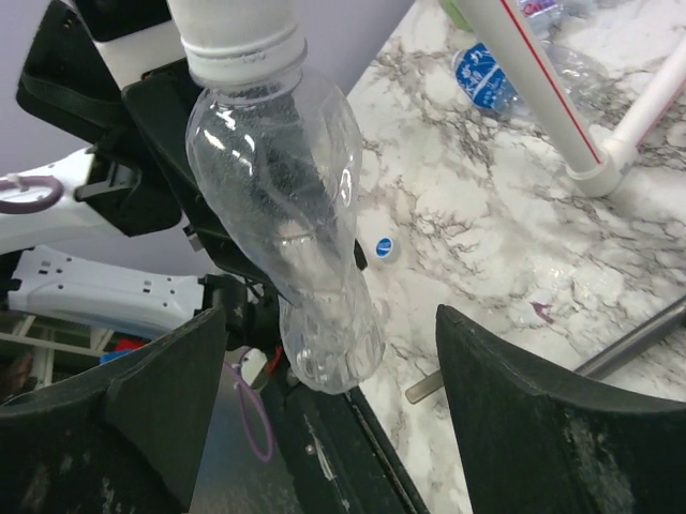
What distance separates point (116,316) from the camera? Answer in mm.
Roughly 489 millimetres.
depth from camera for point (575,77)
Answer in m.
Approximately 0.441 metres.
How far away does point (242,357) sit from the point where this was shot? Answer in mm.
Roughly 680 millimetres.
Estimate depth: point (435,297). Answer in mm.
Point (435,297) sits about 472 millimetres away.
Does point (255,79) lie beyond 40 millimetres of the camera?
yes
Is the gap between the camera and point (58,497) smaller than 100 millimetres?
yes
